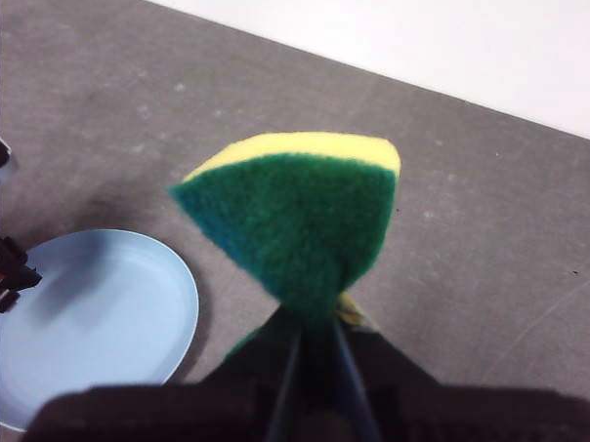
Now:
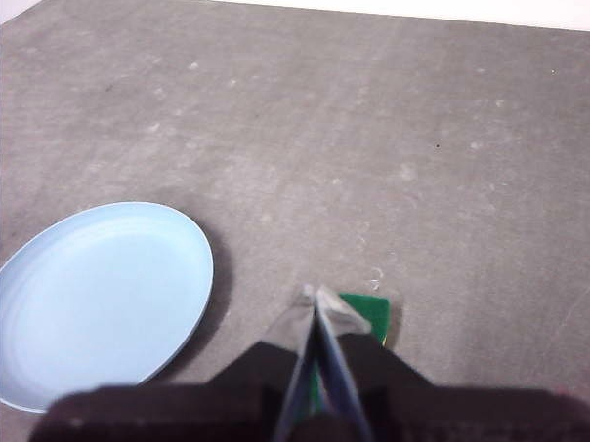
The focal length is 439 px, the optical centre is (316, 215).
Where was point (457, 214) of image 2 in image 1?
[408, 277]
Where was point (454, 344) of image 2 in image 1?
hidden
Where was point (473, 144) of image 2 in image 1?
[426, 213]
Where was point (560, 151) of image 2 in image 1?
[494, 231]
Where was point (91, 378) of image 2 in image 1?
hidden
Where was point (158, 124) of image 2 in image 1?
[142, 145]
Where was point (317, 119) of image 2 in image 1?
hidden
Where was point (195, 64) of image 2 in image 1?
[181, 86]
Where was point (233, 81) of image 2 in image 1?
[218, 112]
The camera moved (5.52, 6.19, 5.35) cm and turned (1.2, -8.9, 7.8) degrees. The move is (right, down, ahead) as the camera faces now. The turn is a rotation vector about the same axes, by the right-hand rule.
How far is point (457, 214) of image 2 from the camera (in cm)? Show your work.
In image 1: (408, 277)
Lens distortion: small
Corrected for the turn = (408, 277) rotated by (-1.2, 8.9, -7.8) degrees = (491, 271)
Parallax in y = 271 - 214 = 57 px
Pixels from centre = 271 - 215 = 56 px
Depth = (focal length * move down - pixels from centre * move ahead) / parallax = (439 * 6.19 - 56 * 5.35) / 57 = (2717.41 - 299.6) / 57 = 2417.81 / 57 = 42.4 cm
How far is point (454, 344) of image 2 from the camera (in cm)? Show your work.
In image 1: hidden, so can't triangulate
Depth ~ 34.2 cm
